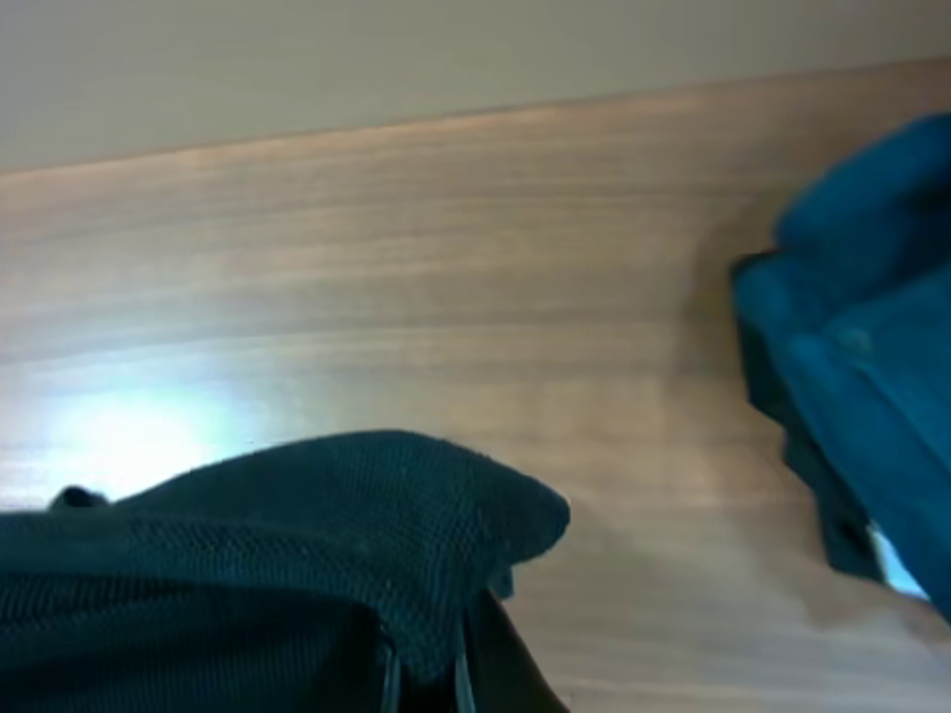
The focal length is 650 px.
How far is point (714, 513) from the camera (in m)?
0.46
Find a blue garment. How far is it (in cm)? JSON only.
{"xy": [908, 304], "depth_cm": 37.6}
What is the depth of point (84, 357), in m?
0.61
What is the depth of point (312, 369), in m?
0.56
